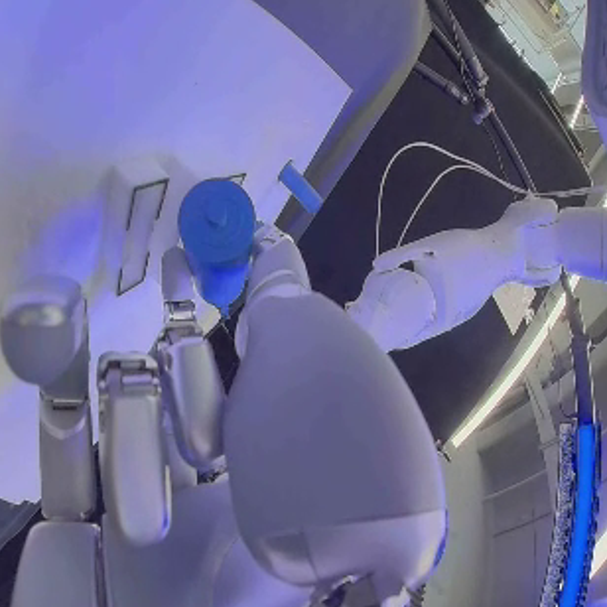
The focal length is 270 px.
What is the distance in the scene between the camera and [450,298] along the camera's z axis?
339mm

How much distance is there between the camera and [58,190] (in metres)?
0.059

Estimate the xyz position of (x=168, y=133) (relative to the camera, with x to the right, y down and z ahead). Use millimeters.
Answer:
(-53, -58, 93)

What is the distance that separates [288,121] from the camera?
18.6cm

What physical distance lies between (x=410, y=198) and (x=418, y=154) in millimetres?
93

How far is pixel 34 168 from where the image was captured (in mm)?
46

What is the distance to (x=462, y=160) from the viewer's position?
0.611 meters

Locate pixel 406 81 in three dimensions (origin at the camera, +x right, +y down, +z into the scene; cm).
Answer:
(28.6, -44.6, 58.7)

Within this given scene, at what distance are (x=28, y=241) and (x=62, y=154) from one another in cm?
2.7

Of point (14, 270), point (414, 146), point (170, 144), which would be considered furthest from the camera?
point (414, 146)

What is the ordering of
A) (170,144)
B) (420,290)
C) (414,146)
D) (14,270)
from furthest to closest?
(414,146), (420,290), (170,144), (14,270)

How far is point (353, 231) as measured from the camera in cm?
74.9

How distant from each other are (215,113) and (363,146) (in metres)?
0.633

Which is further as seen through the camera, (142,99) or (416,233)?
(416,233)

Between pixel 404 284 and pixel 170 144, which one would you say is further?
pixel 404 284

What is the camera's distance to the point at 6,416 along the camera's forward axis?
0.076m

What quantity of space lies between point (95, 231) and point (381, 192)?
690 millimetres

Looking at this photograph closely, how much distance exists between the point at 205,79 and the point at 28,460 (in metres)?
0.244

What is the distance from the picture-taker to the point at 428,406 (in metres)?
1.047

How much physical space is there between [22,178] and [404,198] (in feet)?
2.452

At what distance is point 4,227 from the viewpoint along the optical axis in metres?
0.044

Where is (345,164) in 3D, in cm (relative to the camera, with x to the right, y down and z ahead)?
(11.0, -26.6, 61.9)

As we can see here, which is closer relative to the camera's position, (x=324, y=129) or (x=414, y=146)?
(x=324, y=129)
